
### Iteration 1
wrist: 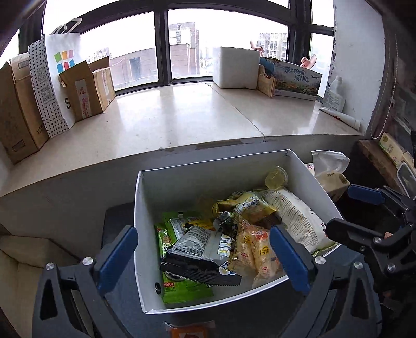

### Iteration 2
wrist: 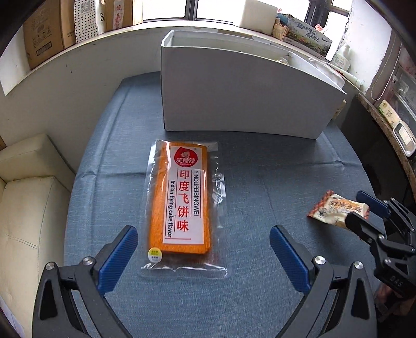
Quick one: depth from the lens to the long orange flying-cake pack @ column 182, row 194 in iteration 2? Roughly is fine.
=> 15 cm
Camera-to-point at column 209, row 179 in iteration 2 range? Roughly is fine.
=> 18 cm
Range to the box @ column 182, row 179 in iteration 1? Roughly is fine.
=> 27 cm
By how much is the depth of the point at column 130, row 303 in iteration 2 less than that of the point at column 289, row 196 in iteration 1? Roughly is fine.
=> 15 cm
